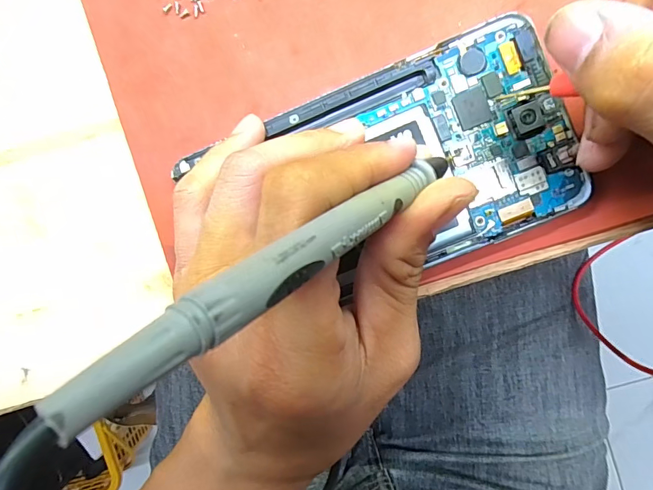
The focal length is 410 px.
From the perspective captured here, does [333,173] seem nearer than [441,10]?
Yes

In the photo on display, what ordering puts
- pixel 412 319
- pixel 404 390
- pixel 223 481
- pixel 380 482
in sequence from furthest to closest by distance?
pixel 404 390 → pixel 380 482 → pixel 223 481 → pixel 412 319

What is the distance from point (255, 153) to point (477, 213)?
3.52 inches

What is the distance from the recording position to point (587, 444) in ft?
1.109

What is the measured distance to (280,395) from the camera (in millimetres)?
94

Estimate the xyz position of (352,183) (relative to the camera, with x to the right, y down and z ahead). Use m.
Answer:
(0.006, -0.015, 0.102)

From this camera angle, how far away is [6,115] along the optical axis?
0.178 metres

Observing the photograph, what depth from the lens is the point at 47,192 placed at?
18.5 cm

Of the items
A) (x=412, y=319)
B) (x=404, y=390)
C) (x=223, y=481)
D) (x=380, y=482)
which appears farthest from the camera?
(x=404, y=390)

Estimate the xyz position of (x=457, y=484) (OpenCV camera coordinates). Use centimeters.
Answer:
(10.3, 19.0, 33.0)

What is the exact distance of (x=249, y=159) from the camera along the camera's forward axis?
4.80 inches

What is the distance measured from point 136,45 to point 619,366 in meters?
1.053

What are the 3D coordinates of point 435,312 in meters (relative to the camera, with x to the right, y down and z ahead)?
(0.095, 0.060, 0.370)

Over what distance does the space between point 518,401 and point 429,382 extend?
0.227 feet

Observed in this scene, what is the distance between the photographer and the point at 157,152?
0.165 m

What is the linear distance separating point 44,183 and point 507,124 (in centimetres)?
20.2

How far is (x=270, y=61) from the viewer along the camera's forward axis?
16.5 centimetres

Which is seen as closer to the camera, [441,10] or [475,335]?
[441,10]

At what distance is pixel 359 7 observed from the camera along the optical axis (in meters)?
0.163

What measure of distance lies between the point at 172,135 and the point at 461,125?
115mm

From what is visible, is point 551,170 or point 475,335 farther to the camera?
point 475,335

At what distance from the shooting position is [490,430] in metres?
0.340

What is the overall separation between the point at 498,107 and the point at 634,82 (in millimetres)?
57
